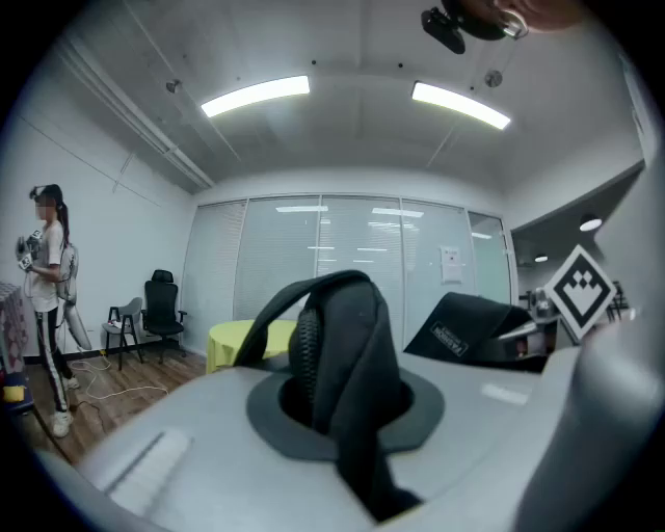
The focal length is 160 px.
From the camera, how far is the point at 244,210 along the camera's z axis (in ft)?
6.86

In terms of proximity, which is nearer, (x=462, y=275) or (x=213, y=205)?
(x=462, y=275)

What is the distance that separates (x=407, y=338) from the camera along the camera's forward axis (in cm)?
172.3

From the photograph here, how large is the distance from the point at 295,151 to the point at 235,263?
2050 millimetres

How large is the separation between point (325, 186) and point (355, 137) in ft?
3.88

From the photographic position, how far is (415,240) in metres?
1.94

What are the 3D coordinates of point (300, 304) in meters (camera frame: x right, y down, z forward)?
(-0.351, 0.413, 1.592)

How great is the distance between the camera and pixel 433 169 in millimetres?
2137

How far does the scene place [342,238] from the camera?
6.450 feet

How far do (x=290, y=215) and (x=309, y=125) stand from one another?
1.59m

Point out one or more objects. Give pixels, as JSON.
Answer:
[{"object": "person", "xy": [47, 300]}]

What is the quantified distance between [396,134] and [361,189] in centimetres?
132.9

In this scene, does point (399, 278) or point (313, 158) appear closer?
point (399, 278)

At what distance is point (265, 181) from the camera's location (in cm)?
216.7

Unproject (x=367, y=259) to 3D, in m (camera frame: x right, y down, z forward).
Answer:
(0.407, -0.079, 1.910)

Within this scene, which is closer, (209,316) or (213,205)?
(209,316)

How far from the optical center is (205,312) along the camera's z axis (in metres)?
1.83

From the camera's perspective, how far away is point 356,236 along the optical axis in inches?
77.42
